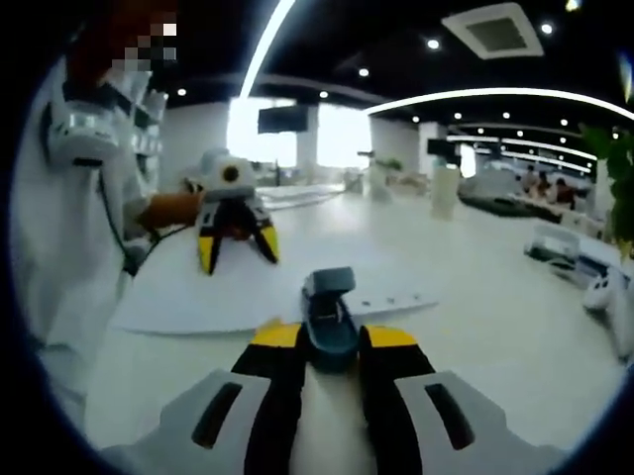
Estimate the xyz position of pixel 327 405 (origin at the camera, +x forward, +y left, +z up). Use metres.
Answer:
(0.078, 0.001, -0.087)

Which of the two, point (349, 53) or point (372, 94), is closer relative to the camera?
point (349, 53)

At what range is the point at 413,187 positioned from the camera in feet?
3.001

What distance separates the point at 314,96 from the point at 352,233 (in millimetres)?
5119

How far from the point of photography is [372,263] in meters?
0.240

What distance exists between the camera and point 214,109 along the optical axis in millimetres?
3463

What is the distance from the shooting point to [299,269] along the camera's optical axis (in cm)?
22.3

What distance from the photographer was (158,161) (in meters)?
2.795

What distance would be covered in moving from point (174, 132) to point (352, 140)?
4.226m

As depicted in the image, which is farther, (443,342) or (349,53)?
(349,53)

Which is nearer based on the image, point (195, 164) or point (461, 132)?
point (195, 164)

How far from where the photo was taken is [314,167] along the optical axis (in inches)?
186.21

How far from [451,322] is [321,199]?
1.987 feet

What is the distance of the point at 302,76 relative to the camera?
3.531 meters

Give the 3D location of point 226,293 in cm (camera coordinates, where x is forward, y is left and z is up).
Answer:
(17.0, 9.3, -5.7)

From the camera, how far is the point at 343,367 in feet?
0.328

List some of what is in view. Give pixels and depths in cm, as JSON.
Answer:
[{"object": "white worktop", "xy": [495, 327], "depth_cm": 11.6}, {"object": "teal punch", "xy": [330, 317], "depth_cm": 11.7}, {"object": "paper", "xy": [248, 292], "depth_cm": 17.6}]

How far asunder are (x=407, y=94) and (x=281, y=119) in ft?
11.748
